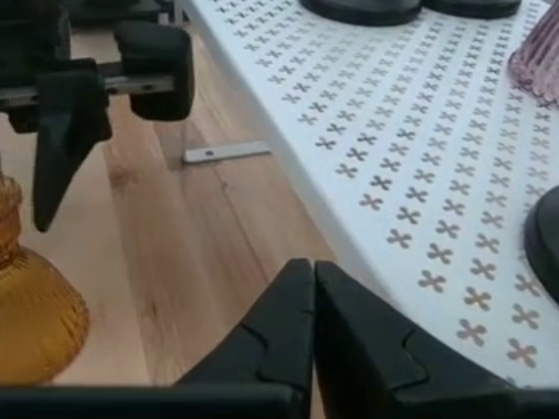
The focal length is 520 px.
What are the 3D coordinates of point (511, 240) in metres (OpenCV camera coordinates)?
(0.064, 0.009, 0.145)

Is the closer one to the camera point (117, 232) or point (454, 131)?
point (454, 131)

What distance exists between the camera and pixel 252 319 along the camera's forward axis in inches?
3.05

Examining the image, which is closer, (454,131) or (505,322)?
(505,322)

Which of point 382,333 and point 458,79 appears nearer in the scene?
point 382,333

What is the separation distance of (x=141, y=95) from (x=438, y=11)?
0.17m

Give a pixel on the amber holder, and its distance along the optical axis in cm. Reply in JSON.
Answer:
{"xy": [4, 287], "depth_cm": 23.0}

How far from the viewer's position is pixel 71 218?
33.5 cm

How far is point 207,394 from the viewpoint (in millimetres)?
36

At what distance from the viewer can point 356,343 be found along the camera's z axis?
71mm

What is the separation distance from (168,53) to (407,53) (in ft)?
0.37

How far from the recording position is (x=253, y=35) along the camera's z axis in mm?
241

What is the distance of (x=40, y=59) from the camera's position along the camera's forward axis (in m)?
0.25

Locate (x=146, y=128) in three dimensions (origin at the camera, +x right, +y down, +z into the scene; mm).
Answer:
(-109, -66, 423)

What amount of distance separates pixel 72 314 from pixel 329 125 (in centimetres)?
16.5

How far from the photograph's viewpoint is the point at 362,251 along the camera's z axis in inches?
5.39

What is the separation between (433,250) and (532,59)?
0.417 feet

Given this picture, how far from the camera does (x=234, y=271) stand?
1.029ft
